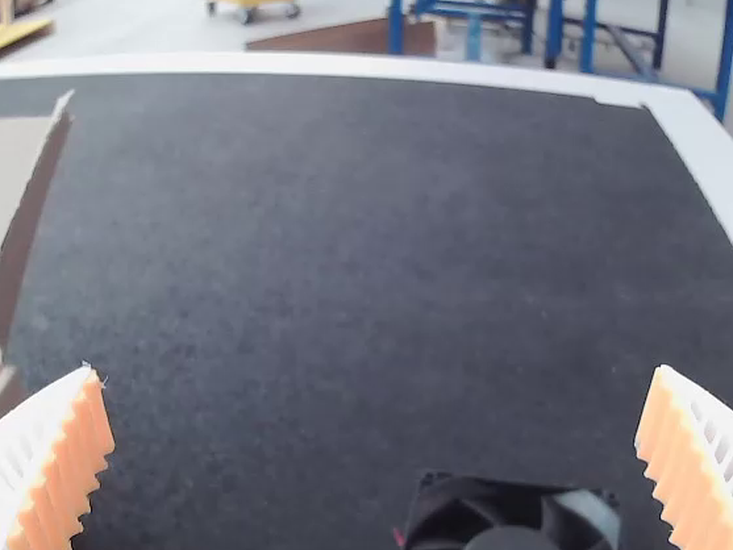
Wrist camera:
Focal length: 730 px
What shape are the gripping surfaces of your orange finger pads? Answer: Ridged, like a zigzag
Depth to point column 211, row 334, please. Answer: about 0.444 meters
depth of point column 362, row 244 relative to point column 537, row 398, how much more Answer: about 0.150 meters
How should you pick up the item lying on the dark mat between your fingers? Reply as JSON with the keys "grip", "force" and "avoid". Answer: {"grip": "opposite sides of the outer frame", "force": "gentle", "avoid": "pressing on the blades or pulling on any wires"}
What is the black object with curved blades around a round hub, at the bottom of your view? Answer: A cooling fan
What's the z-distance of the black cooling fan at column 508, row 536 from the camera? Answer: about 0.276 meters
